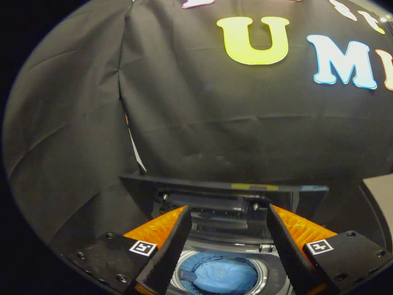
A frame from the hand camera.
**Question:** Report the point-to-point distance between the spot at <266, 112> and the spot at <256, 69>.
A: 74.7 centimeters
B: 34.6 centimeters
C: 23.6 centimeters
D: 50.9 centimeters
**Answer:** C: 23.6 centimeters

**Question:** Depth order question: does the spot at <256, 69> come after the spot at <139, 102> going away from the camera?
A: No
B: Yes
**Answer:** A: No

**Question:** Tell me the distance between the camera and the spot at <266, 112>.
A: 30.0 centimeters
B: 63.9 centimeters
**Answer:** B: 63.9 centimeters

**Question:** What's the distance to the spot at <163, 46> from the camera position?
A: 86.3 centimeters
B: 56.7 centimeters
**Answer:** B: 56.7 centimeters

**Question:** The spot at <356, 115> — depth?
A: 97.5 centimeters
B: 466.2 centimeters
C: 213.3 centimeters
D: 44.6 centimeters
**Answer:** D: 44.6 centimeters

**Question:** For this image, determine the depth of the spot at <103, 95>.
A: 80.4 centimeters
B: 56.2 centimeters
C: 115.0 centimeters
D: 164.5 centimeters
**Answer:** B: 56.2 centimeters

